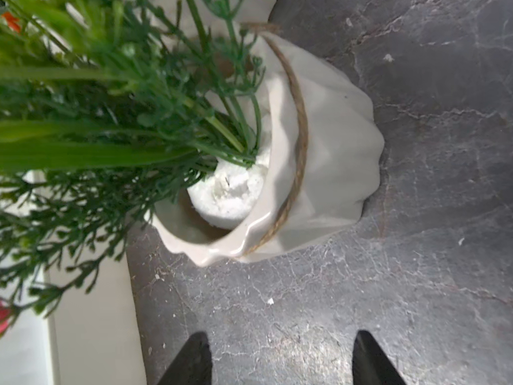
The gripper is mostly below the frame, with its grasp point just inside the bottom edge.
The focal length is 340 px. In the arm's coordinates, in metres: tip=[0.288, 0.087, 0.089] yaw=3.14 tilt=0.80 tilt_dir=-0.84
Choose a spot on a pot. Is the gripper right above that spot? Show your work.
Pot: at (339, 178)
Going straight down, the gripper lands at: (382, 298)
Offset right in the image ~ 0.001 m
Offset up in the image ~ 0.051 m
Image right, in the arm's axes = (cos(yaw), sin(yaw)) = (cos(3.14), sin(3.14)) = (-1.000, 0.002)
Image up, in the arm's axes = (-sin(yaw), cos(yaw)) = (-0.002, -1.000)
Move = offset right * image right + offset up * image up = 0.001 * (-1.000, 0.002) + 0.051 * (-0.002, -1.000) = (-0.001, -0.051) m
Target = tip + move = (0.288, 0.087) + (-0.001, -0.051) = (0.287, 0.036) m
Distance to move = sqrt((-0.001)**2 + (-0.051)**2) = 0.051 m
Lined up (within 0.02 m)? 0.051 >= 0.02, so no
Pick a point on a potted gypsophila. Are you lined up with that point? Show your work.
Potted gypsophila: at (123, 100)
Going straight down, the gripper lands at: (382, 298)
Offset right in the image ~ -0.023 m
Offset up in the image ~ 0.065 m
Image right, in the arm's axes = (cos(yaw), sin(yaw)) = (cos(3.14), sin(3.14)) = (-1.000, 0.002)
Image up, in the arm's axes = (-sin(yaw), cos(yaw)) = (-0.002, -1.000)
Move = offset right * image right + offset up * image up = -0.023 * (-1.000, 0.002) + 0.065 * (-0.002, -1.000) = (0.023, -0.065) m
Target = tip + move = (0.288, 0.087) + (0.023, -0.065) = (0.311, 0.022) m
Distance to move = sqrt(0.023**2 + (-0.065)**2) = 0.069 m
Lined up (within 0.02 m)? 0.069 >= 0.02, so no
